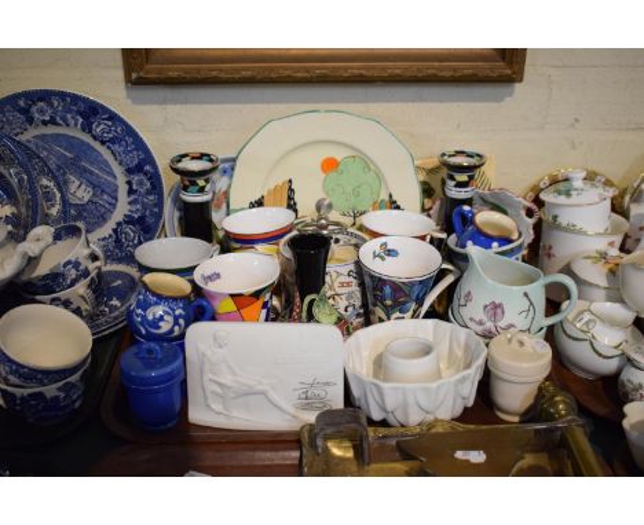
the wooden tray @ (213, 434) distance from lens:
1.2m.
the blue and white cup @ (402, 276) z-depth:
1.3m.
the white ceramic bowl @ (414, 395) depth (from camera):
1.2m.
